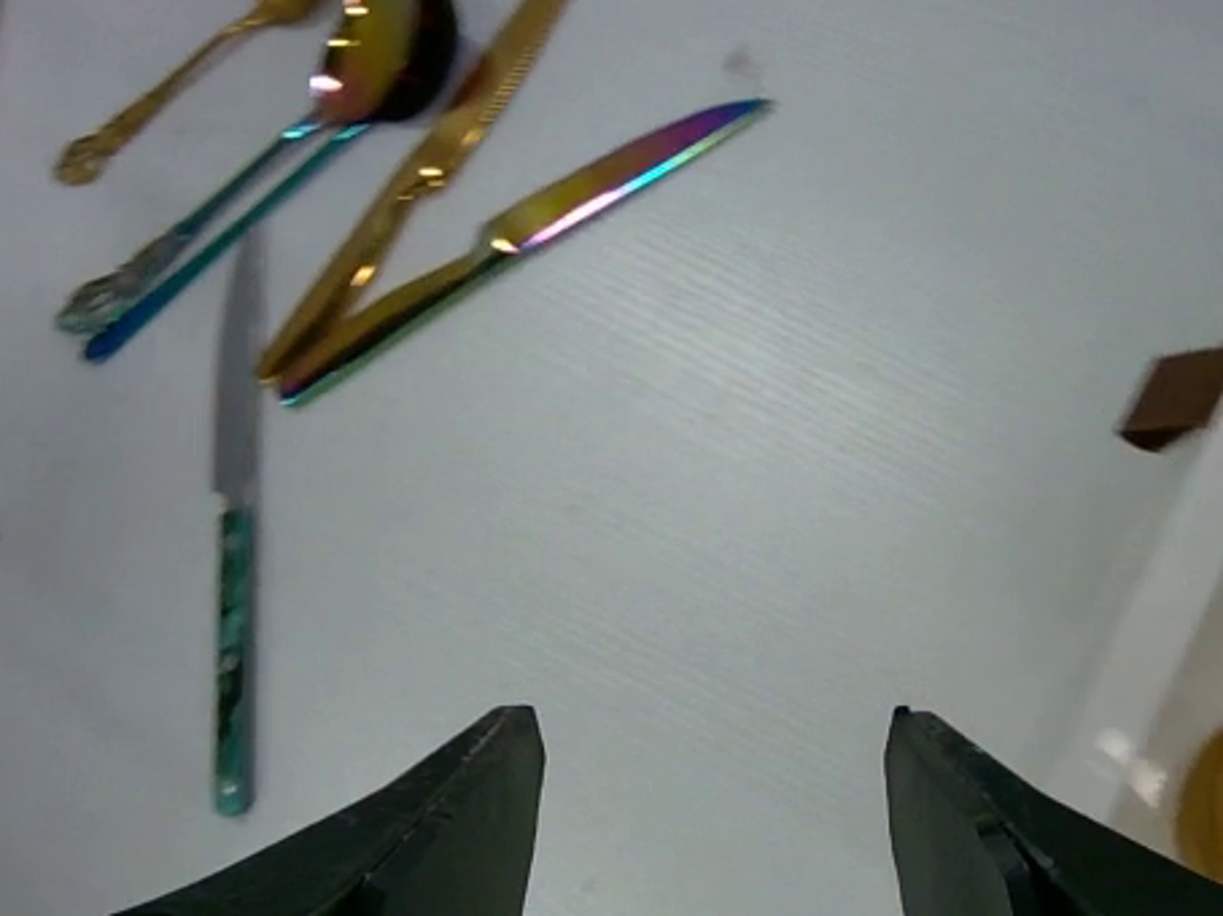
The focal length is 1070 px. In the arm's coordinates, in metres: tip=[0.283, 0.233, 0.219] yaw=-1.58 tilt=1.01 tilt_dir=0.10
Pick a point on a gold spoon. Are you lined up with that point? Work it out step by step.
Gold spoon: at (276, 1)
Spot straight below the gripper: (829, 733)
Error right in the picture ≈ -0.218 m
Error up in the picture ≈ 0.299 m
Picture right, in the arm's axes = (cos(yaw), sin(yaw)) = (cos(-1.58), sin(-1.58)) = (-0.009, -1.000)
Picture up, in the arm's axes = (-sin(yaw), cos(yaw)) = (1.000, -0.009)
Move = error right × picture right + error up × picture up = -0.218 × (-0.009, -1.000) + 0.299 × (1.000, -0.009) = (0.301, 0.215) m
New position = tip + move = (0.283, 0.233) + (0.301, 0.215) = (0.584, 0.448) m
Length of the move = √(0.301² + 0.215²) = 0.370 m
Lined up (within 0.02 m)? 0.370 ≥ 0.02, so no
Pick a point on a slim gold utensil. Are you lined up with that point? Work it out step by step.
Slim gold utensil: at (426, 171)
Spot straight below the gripper: (829, 733)
Error right in the picture ≈ -0.150 m
Error up in the picture ≈ 0.218 m
Picture right, in the arm's axes = (cos(yaw), sin(yaw)) = (cos(-1.58), sin(-1.58)) = (-0.009, -1.000)
Picture up, in the arm's axes = (-sin(yaw), cos(yaw)) = (1.000, -0.009)
Move = error right × picture right + error up × picture up = -0.150 × (-0.009, -1.000) + 0.218 × (1.000, -0.009) = (0.219, 0.148) m
New position = tip + move = (0.283, 0.233) + (0.219, 0.148) = (0.502, 0.381) m
Length of the move = √(0.219² + 0.148²) = 0.264 m
Lined up (within 0.02 m)? 0.264 ≥ 0.02, so no
